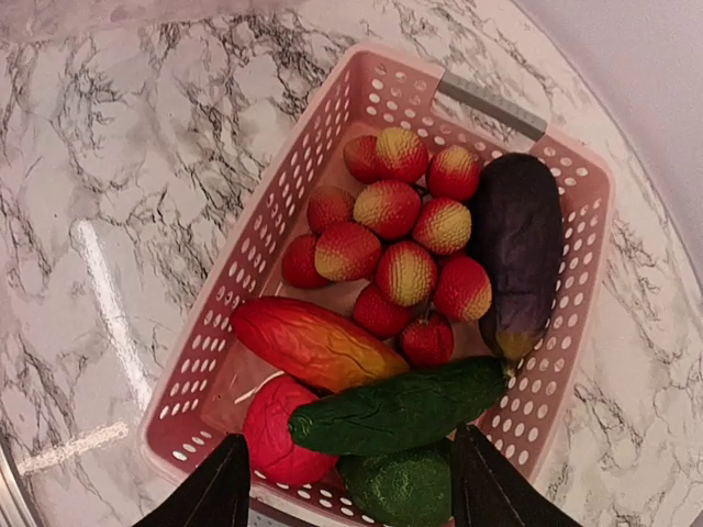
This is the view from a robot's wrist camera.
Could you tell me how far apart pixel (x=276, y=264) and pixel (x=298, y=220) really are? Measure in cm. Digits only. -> 3.6
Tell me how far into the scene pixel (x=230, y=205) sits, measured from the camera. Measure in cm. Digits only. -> 28.3
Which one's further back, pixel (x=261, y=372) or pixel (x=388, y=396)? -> pixel (x=261, y=372)
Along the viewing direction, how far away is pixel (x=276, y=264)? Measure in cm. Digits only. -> 27.0
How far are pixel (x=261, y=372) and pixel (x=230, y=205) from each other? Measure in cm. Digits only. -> 12.8
